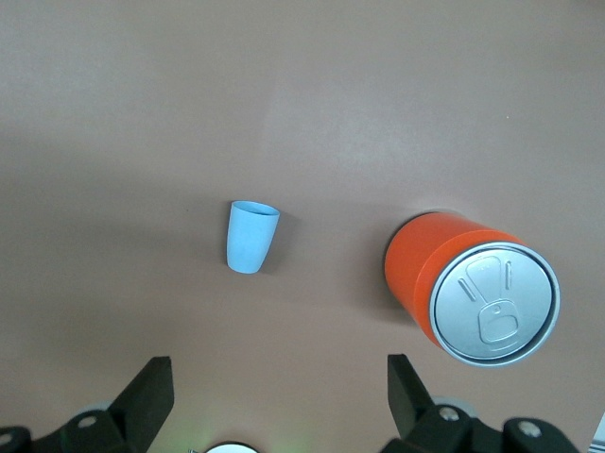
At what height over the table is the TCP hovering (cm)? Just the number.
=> 47.5
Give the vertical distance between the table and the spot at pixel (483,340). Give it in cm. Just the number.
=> 20.5
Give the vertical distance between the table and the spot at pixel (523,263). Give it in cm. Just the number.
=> 20.4
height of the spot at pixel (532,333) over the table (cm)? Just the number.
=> 20.2
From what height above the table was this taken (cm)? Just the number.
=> 62.5
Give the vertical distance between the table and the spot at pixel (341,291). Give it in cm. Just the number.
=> 0.0
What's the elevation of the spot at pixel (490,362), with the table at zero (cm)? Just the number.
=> 20.5
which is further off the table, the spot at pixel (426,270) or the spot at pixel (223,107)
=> spot at pixel (426,270)
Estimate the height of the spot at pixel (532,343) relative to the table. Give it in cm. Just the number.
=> 20.3
